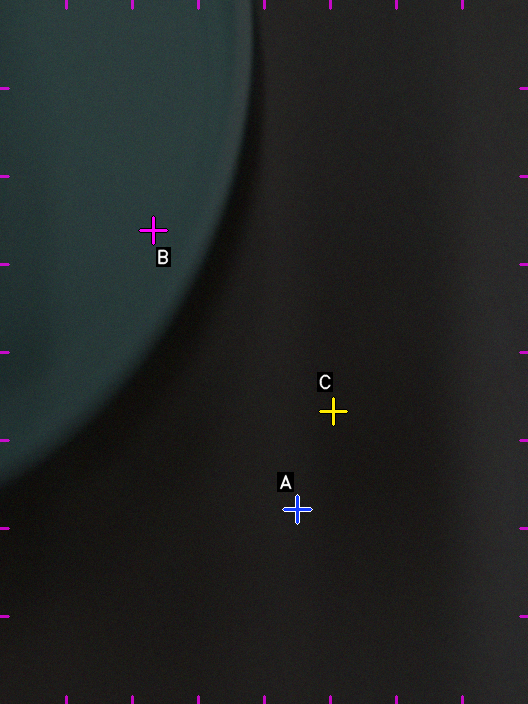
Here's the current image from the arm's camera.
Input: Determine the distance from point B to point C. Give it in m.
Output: roughly 0.055 meters
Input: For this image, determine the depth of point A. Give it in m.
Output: Depth: 0.214 meters.
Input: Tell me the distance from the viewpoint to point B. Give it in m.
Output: Roughly 0.218 meters from the viewpoint.
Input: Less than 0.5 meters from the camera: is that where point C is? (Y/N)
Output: Y.
